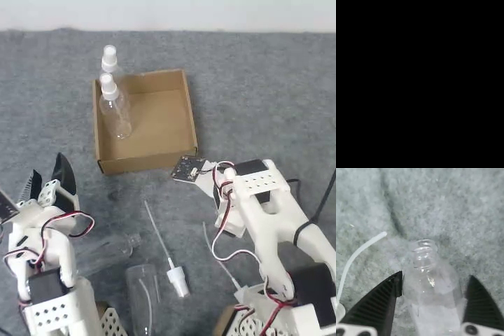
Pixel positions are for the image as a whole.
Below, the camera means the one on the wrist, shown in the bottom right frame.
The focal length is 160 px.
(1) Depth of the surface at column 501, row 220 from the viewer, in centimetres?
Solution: 12.1 cm
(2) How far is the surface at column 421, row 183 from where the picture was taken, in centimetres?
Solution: 11.2 cm
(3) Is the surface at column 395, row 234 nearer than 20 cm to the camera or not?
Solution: yes
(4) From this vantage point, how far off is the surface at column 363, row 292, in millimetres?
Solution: 154 mm
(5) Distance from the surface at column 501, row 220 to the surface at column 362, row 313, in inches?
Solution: 4.5 in
